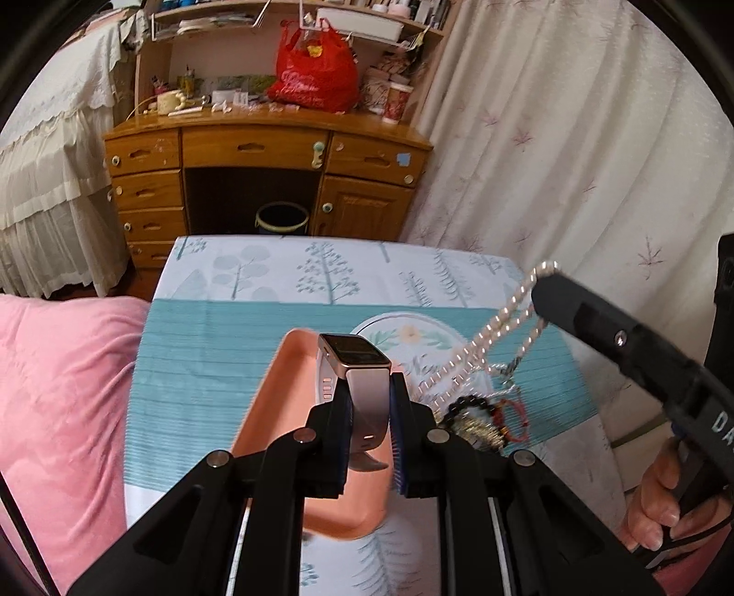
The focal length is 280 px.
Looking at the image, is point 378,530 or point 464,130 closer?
point 378,530

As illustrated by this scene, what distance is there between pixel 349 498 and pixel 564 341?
46.2 centimetres

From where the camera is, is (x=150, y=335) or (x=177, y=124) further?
(x=177, y=124)

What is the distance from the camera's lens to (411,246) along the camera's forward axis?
48.4 centimetres

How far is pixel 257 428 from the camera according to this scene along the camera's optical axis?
0.223 m

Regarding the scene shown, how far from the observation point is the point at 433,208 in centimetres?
85.8

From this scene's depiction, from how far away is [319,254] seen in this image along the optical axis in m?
0.412

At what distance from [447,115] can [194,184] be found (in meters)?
0.926

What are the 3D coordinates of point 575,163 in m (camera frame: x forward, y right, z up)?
(0.386, 0.419, 0.293)

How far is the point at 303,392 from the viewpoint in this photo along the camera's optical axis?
0.273 meters

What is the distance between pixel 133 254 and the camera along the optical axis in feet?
2.935

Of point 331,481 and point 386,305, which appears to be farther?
point 386,305

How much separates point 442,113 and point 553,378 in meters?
0.875

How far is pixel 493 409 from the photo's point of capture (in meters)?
0.300

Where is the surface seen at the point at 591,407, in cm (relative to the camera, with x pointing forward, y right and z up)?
(34.9, 38.9, -16.6)

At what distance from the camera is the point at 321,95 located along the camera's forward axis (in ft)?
2.464

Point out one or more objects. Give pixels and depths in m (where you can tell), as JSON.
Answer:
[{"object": "table", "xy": [207, 367], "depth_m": 0.261}, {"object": "dark bin", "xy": [282, 219], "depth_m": 1.187}, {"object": "rose-gold smartwatch", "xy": [356, 362], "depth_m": 0.116}, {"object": "pearl necklace", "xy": [500, 321]}, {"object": "peach tray", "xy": [275, 413], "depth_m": 0.249}, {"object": "wooden desk", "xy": [257, 151], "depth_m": 0.741}]

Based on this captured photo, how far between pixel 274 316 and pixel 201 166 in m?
0.760
